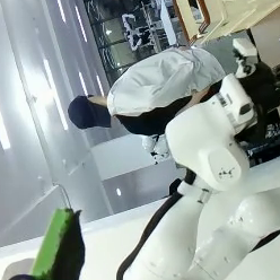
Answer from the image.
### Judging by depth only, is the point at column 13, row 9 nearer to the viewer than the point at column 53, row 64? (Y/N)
Y.

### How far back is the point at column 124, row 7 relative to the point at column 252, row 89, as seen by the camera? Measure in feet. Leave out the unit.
16.6

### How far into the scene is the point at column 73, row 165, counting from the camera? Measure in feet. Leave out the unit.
16.3

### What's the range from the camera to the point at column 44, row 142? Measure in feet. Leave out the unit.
13.8

